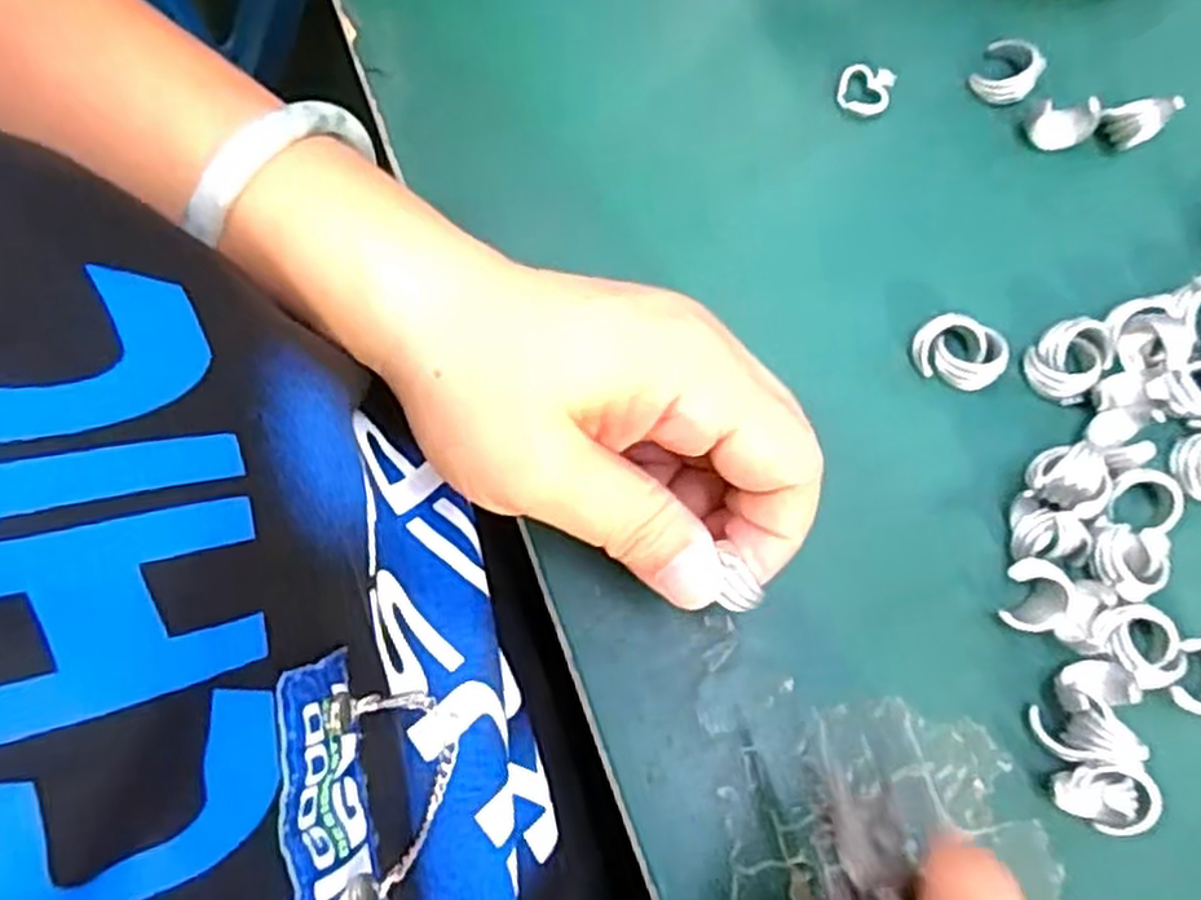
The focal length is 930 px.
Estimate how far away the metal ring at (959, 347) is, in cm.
26.9
